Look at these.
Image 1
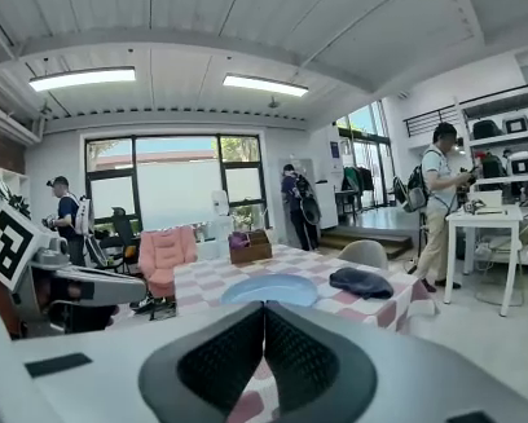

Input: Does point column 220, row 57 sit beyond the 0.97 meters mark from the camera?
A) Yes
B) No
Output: A)
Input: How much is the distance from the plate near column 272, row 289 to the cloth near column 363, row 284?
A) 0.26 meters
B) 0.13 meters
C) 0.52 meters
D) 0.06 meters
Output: A)
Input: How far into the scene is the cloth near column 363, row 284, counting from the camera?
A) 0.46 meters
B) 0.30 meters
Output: A)
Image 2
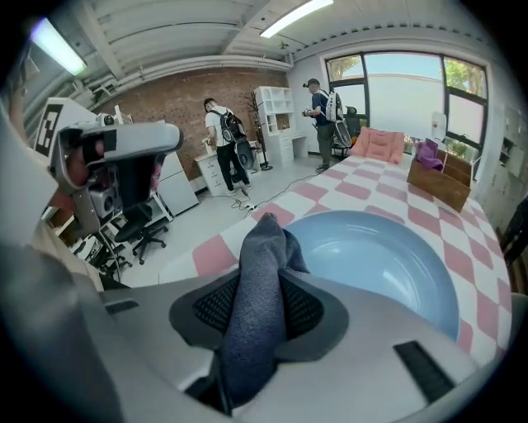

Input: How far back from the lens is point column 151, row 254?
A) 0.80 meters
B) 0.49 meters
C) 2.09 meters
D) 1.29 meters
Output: D)
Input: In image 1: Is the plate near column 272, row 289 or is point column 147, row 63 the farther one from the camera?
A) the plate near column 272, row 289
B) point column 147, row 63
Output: B)
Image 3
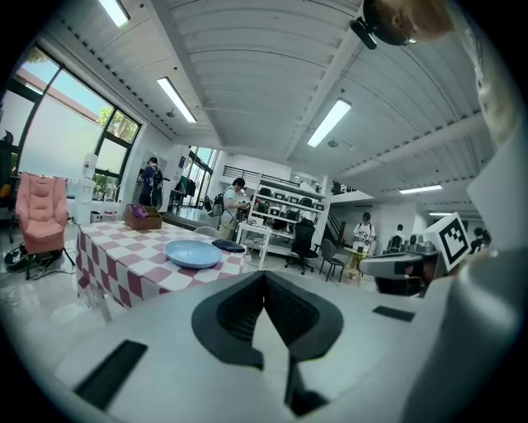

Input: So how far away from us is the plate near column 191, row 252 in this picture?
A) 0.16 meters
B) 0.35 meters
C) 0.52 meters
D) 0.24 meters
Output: C)
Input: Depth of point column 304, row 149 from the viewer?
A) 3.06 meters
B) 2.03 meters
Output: A)
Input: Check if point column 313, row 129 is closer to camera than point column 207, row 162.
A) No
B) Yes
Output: B)
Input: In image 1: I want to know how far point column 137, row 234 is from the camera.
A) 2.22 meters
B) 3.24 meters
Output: B)
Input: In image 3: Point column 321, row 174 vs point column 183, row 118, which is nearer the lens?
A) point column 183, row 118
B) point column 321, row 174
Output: A)
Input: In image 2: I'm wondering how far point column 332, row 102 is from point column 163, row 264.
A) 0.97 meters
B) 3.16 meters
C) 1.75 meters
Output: B)
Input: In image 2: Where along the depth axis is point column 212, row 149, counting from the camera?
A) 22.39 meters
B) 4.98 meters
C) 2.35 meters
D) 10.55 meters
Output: C)
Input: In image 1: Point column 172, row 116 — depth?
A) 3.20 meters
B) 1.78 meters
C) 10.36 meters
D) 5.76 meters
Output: A)
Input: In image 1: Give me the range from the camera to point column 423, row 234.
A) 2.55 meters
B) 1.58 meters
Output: A)
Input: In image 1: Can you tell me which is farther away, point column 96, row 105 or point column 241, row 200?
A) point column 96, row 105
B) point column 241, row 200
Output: B)
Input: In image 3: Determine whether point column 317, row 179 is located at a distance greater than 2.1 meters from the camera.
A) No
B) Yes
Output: B)
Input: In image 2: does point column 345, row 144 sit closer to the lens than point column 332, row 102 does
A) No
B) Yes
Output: A)
